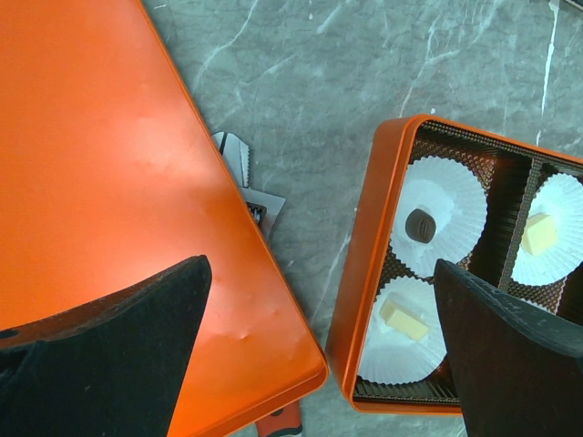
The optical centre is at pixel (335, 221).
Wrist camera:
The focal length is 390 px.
quick one: x, y, z of the white pleated paper cup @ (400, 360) from the camera in cm? axes x right, y down, z forward. Answer: (5.0, 10.8, 30.4)
